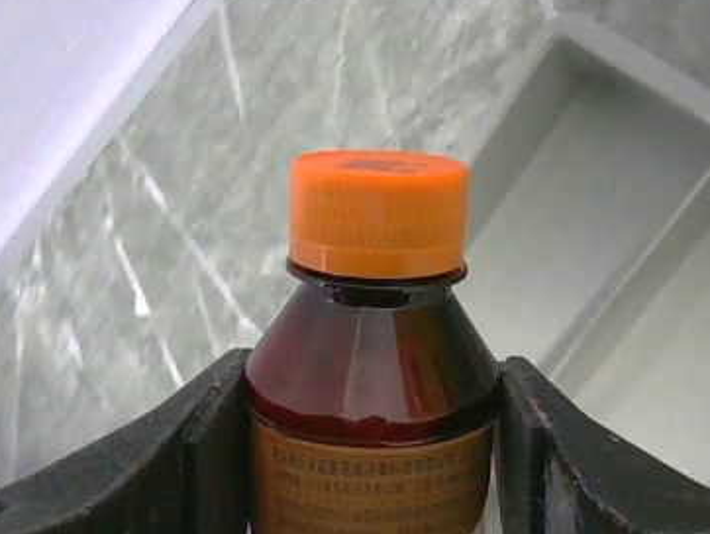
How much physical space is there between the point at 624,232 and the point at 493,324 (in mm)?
58

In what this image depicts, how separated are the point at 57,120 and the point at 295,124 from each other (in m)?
0.16

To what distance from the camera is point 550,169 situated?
272mm

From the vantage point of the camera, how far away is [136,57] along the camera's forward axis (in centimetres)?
42.2

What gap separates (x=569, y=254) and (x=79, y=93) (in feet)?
0.96

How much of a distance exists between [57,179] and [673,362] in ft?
1.16

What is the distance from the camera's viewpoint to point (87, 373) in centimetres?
42.1

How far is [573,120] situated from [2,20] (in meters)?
0.27

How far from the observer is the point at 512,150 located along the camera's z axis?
283 millimetres

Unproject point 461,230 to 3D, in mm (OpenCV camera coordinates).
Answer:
(18, -6, 128)

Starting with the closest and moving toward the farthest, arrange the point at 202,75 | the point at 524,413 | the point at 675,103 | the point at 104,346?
the point at 524,413, the point at 675,103, the point at 202,75, the point at 104,346

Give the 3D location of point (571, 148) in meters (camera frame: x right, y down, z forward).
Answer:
(0.077, -0.042, 0.268)

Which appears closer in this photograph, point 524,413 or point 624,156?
point 524,413

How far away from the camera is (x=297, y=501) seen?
0.12 m

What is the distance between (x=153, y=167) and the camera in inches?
15.88

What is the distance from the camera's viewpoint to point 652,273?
0.24 metres

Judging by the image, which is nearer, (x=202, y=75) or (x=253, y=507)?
(x=253, y=507)

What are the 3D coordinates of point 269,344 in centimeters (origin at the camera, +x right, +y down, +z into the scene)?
(-1.4, 1.3, 13.4)

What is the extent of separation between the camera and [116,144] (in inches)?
16.67

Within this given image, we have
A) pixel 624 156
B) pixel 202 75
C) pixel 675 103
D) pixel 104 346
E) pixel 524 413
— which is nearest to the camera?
pixel 524 413

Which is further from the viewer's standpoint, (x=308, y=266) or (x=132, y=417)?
(x=132, y=417)

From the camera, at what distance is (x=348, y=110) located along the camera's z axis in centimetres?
33.1

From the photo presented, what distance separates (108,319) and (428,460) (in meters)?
0.32
